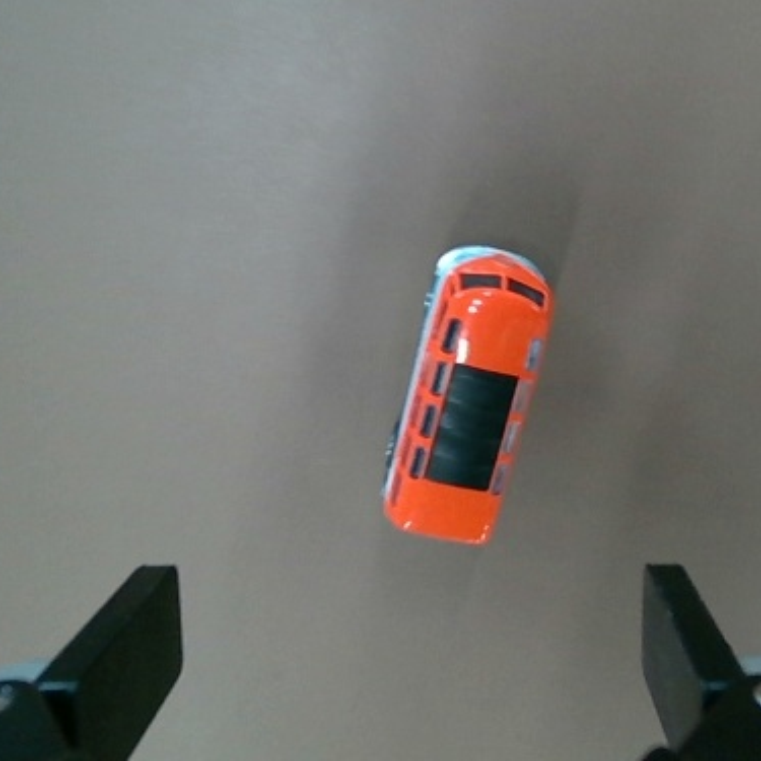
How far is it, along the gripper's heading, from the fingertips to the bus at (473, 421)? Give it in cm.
15.4 cm

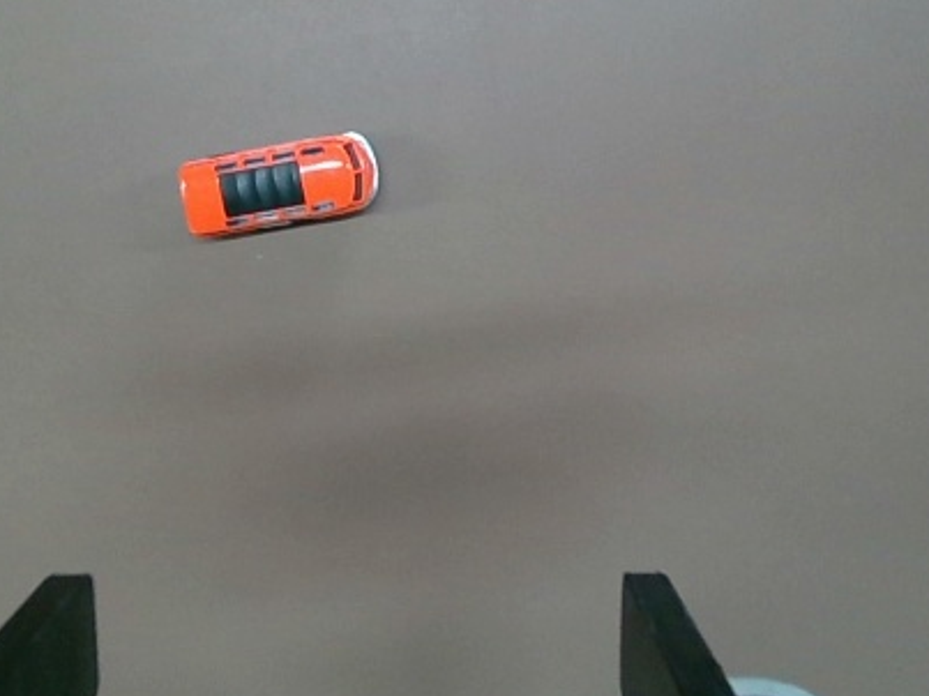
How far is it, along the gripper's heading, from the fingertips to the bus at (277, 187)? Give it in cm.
39.9 cm

